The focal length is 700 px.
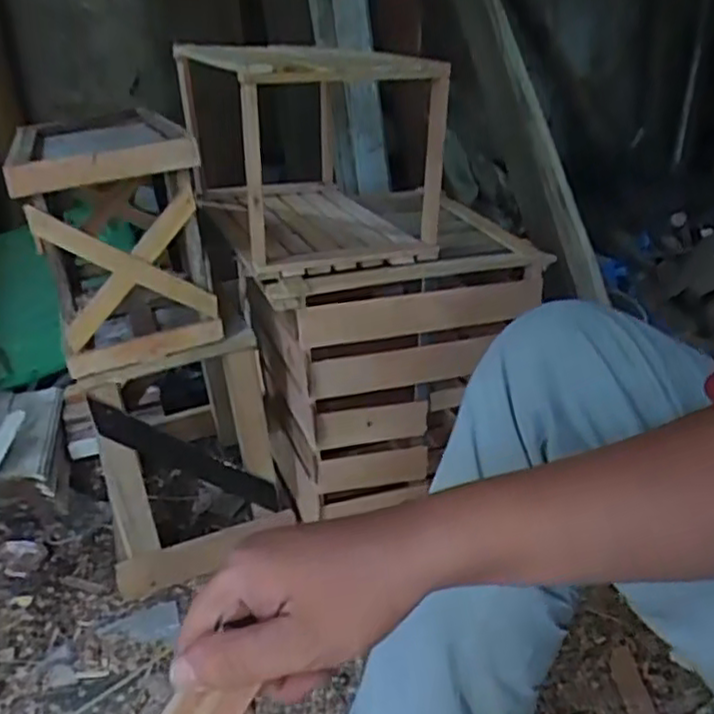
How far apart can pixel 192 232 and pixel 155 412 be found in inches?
23.23

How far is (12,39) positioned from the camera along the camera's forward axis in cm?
138.8

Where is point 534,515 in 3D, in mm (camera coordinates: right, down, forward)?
(88, 79, 350)

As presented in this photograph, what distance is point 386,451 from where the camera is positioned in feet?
3.26

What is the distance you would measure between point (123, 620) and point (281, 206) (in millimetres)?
652

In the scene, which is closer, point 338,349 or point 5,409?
point 338,349

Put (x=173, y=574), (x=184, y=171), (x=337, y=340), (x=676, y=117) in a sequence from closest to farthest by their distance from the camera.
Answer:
1. (x=184, y=171)
2. (x=337, y=340)
3. (x=173, y=574)
4. (x=676, y=117)

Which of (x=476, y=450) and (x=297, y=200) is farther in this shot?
(x=297, y=200)

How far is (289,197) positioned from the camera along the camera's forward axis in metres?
1.16

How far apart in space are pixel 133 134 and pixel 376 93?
54.8 centimetres

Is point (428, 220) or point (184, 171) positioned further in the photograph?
point (428, 220)

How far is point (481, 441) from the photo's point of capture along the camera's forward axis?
54.2cm

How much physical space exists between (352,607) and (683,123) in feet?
8.27

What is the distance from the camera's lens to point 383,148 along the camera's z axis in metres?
1.51

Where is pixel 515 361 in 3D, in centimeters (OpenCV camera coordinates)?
(11.9, 0.3, 53.1)

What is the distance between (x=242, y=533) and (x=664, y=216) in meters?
1.71

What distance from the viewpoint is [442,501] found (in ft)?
1.19

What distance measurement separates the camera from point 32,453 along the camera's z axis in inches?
46.43

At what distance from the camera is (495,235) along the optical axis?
3.408 feet

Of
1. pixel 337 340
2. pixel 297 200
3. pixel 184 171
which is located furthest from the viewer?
pixel 297 200

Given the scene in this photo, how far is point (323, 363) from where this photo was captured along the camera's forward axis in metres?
0.90

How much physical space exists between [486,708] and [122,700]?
49.7cm

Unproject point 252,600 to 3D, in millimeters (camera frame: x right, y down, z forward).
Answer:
(-48, 112, 325)
